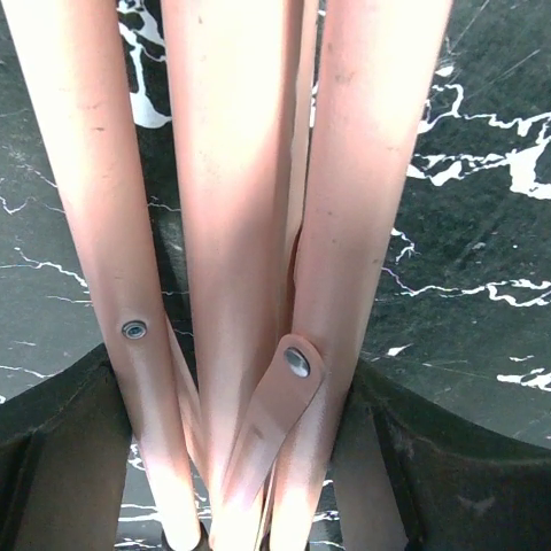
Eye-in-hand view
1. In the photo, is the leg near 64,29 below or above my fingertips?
In the photo, the leg near 64,29 is above the fingertips.
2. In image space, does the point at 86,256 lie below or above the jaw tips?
The point at 86,256 appears above the jaw tips in the image.
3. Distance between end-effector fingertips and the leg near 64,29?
I estimate 10.1 centimeters.
